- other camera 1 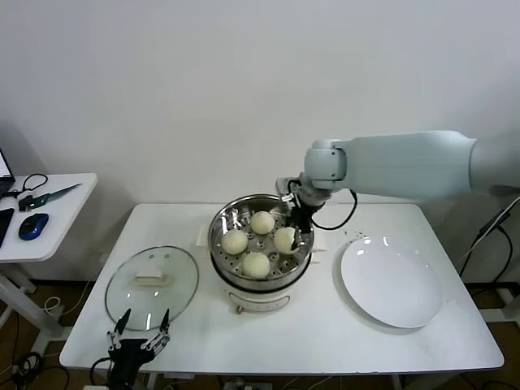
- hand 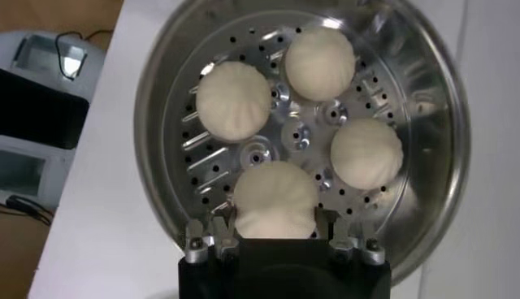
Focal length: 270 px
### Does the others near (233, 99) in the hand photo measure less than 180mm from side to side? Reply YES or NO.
YES

